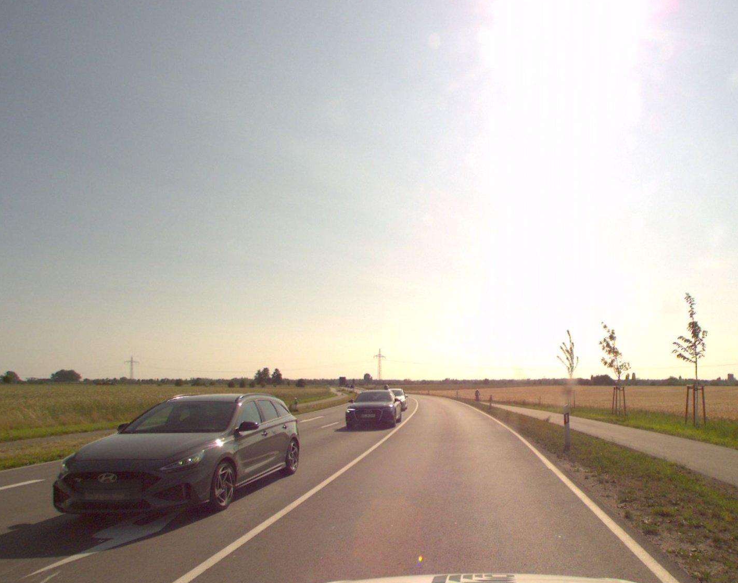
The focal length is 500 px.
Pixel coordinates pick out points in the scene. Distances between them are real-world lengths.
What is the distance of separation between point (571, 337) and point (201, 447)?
36.9m

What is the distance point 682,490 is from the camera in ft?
20.1

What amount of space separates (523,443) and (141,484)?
29.8 feet

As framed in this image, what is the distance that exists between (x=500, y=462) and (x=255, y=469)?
4.59m

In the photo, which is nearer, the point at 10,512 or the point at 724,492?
the point at 724,492

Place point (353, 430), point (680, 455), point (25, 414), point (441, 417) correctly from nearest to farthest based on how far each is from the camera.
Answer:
point (680, 455)
point (353, 430)
point (441, 417)
point (25, 414)

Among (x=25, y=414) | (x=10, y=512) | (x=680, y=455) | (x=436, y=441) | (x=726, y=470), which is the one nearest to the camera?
(x=10, y=512)

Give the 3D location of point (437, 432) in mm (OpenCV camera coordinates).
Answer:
(2303, 4581, 16242)

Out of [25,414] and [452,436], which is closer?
[452,436]

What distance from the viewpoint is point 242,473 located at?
23.5 feet

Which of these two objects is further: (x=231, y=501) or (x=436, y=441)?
(x=436, y=441)

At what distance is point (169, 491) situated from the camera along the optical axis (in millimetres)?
6153

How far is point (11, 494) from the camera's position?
8.45 metres

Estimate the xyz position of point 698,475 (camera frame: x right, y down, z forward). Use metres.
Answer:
(5.75, 3.09, 7.57)

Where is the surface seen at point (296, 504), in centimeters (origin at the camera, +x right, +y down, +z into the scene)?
(-92, 273, 651)

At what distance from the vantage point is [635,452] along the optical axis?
1078 centimetres

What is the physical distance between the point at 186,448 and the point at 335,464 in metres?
4.11

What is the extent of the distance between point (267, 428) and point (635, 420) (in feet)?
69.0

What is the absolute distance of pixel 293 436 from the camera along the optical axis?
9.28 m

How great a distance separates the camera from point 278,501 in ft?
22.4

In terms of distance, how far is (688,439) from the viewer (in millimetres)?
13692

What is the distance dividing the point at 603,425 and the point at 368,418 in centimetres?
1030

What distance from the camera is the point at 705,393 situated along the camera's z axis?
18611mm
